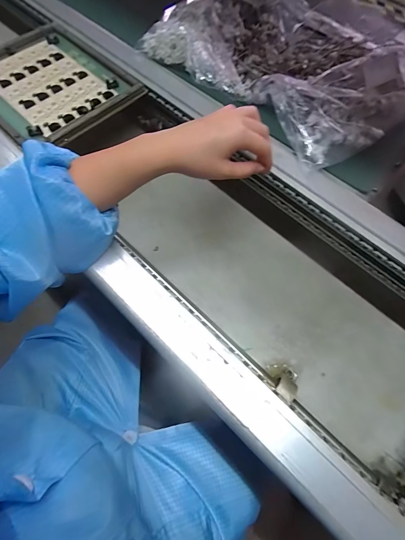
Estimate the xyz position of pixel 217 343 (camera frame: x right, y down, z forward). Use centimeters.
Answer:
(1.6, 7.3, 30.5)

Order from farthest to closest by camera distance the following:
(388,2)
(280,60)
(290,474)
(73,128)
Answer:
1. (388,2)
2. (280,60)
3. (73,128)
4. (290,474)

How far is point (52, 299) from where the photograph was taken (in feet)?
3.382

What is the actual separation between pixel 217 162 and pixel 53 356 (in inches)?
16.28

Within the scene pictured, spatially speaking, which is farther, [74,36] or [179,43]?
[74,36]

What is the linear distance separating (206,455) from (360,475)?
23.4cm

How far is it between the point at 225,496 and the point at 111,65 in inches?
26.91

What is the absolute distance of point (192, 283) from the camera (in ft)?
1.438

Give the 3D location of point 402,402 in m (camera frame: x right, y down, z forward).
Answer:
(0.256, 0.167, 0.390)

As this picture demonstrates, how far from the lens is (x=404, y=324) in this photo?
1.400ft

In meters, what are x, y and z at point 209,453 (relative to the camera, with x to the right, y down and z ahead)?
(0.009, 0.263, 0.449)

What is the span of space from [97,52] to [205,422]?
0.648 metres

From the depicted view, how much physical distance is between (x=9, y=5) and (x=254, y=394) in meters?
0.888

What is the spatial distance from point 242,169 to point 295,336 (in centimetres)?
24.0

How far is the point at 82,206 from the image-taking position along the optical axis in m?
0.279

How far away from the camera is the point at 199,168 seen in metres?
0.309

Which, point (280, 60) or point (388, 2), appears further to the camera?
point (388, 2)

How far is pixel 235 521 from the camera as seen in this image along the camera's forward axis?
426mm

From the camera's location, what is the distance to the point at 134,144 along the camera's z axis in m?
0.299

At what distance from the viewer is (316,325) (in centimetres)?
42.1

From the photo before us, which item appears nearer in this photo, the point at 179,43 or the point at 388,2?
the point at 179,43

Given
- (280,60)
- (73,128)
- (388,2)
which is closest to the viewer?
(73,128)

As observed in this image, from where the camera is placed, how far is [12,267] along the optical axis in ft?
0.893
